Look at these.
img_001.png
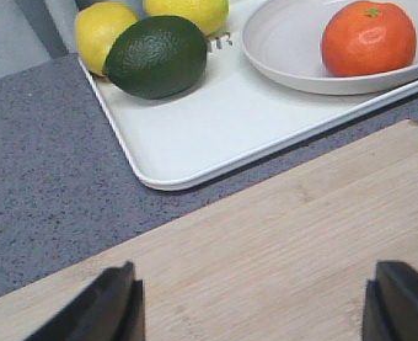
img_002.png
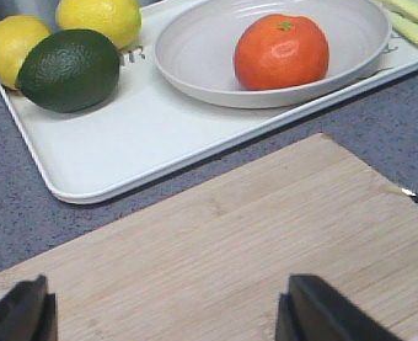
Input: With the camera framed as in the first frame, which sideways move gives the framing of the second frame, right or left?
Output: right
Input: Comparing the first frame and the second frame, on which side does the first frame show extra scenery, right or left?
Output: left
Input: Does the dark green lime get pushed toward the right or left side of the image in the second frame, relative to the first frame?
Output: left
